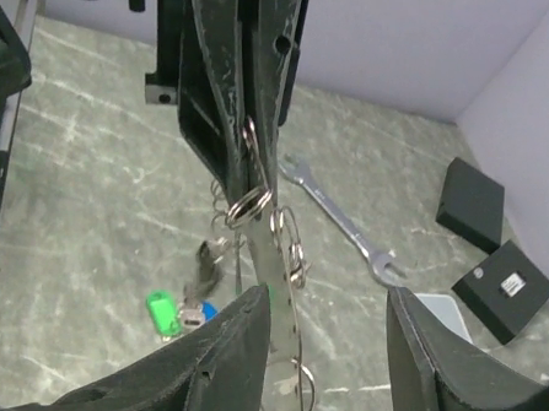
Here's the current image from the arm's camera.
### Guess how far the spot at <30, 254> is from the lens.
0.498 metres

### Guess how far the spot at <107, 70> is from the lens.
0.702 metres

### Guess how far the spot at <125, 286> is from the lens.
0.510 metres

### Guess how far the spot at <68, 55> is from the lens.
0.693 metres

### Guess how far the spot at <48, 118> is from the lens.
0.614 metres

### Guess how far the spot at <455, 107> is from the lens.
0.983 metres

